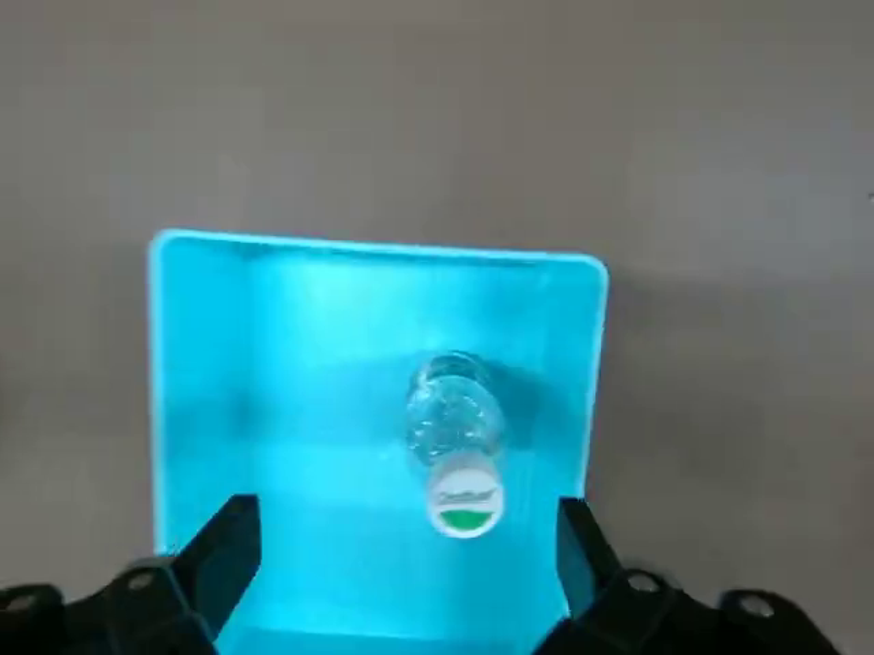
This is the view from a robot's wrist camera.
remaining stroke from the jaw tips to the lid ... 5.5 centimetres
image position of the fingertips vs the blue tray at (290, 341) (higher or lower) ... lower
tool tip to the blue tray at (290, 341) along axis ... 23.1 centimetres
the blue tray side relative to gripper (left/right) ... left
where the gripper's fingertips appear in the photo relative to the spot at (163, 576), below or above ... above
